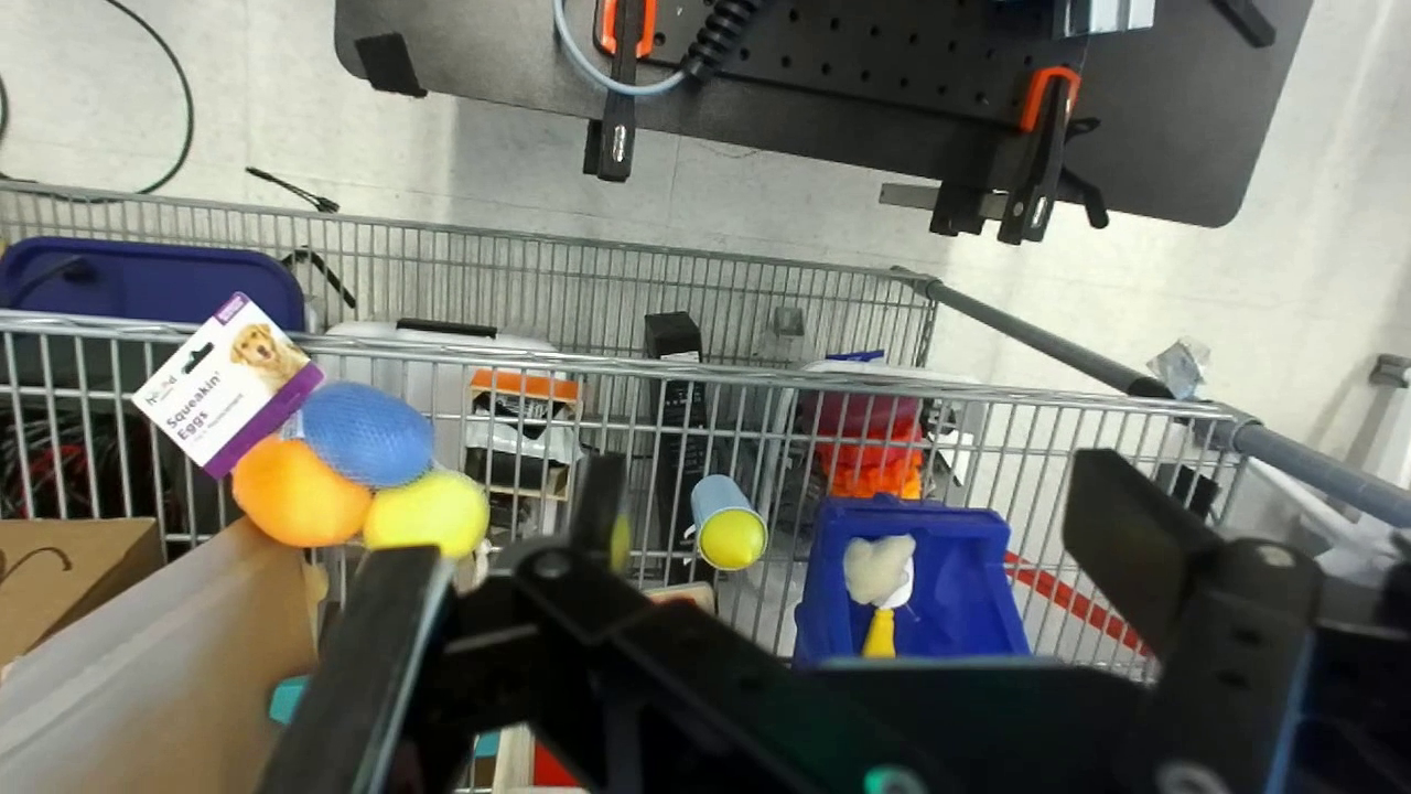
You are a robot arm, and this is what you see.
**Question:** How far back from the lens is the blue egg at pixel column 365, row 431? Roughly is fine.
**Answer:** About 503 mm.

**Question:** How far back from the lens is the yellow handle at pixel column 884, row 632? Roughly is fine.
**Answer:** About 660 mm.

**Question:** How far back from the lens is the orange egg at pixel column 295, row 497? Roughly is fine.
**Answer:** About 508 mm.

